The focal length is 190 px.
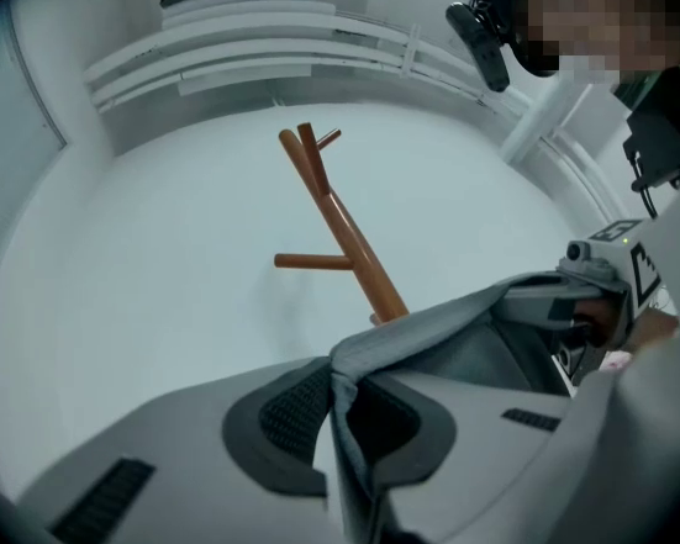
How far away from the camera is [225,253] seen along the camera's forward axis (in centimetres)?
39.4

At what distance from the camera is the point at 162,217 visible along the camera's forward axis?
0.40 m

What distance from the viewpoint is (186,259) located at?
36.6 centimetres

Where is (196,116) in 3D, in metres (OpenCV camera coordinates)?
(-0.766, -0.846, 0.661)

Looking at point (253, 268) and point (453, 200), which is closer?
point (253, 268)

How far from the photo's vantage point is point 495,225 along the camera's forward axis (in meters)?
0.62

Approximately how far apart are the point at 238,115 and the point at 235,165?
0.48 meters

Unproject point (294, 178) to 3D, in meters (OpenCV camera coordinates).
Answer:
(-0.142, -0.295, 0.535)

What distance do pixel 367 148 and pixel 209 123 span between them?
0.77m

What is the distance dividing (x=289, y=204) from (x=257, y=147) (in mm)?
337

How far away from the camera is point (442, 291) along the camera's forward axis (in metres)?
0.45

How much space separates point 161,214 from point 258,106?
813 millimetres

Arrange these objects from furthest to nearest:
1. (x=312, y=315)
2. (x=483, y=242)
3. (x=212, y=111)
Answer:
(x=212, y=111) → (x=483, y=242) → (x=312, y=315)

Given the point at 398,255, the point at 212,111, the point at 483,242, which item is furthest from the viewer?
the point at 212,111

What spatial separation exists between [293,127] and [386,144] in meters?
0.42

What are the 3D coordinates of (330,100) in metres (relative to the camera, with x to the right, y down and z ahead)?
(-0.048, -1.038, 0.880)

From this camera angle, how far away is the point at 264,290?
1.250 ft

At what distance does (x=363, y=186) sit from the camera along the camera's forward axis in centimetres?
56.1

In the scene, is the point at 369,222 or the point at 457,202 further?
the point at 457,202

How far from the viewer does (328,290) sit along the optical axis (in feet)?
1.33

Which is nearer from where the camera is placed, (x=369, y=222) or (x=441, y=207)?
(x=369, y=222)

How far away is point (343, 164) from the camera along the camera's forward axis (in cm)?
59.7

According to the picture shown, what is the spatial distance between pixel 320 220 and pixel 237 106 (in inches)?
38.10
